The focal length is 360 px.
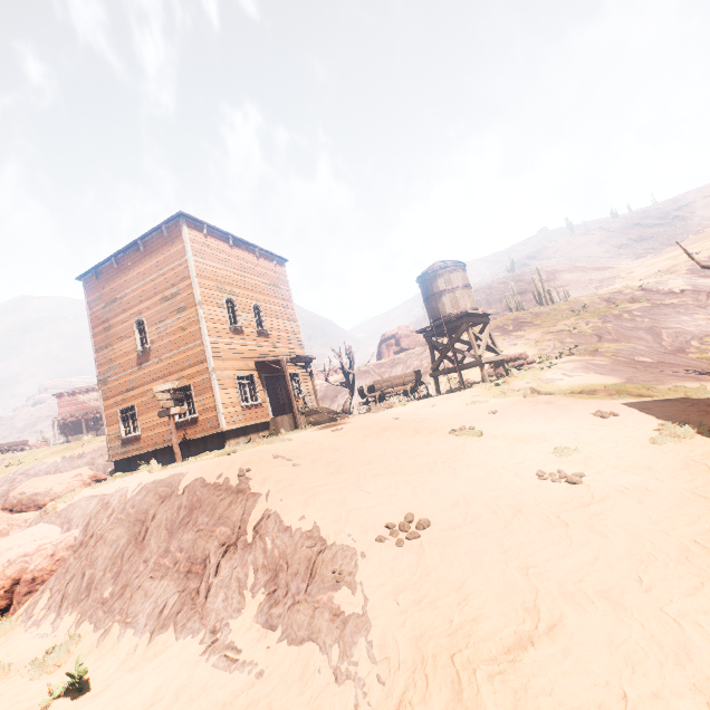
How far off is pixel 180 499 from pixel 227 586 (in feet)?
10.4

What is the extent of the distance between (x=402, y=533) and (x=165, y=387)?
12137 millimetres

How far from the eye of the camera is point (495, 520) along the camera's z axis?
208 inches

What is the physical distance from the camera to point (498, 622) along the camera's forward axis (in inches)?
138

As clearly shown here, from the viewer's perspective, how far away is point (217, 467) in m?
8.84

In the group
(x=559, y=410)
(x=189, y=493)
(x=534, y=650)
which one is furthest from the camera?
(x=559, y=410)

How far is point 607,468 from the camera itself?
6431mm

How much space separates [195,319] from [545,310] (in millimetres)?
31314

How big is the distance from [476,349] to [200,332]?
1259cm

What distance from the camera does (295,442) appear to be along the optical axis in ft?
36.8

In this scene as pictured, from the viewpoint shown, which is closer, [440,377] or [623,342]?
[623,342]

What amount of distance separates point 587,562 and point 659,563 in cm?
68

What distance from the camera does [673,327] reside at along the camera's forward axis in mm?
23558

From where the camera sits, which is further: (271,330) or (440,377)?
(440,377)

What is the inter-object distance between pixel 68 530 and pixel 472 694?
37.8 feet

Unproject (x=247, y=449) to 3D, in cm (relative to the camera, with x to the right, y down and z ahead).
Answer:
(-347, 303, 1147)

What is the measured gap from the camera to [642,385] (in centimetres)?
1235

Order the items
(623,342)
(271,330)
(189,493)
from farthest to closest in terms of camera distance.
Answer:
1. (623,342)
2. (271,330)
3. (189,493)

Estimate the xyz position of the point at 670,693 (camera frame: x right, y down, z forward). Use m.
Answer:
(2.31, 2.48, 2.62)

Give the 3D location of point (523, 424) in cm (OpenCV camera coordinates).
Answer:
(477, 199, 1017)

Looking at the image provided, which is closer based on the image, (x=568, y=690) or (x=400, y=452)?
(x=568, y=690)

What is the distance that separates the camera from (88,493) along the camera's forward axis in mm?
11350

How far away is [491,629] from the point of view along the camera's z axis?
11.4 feet
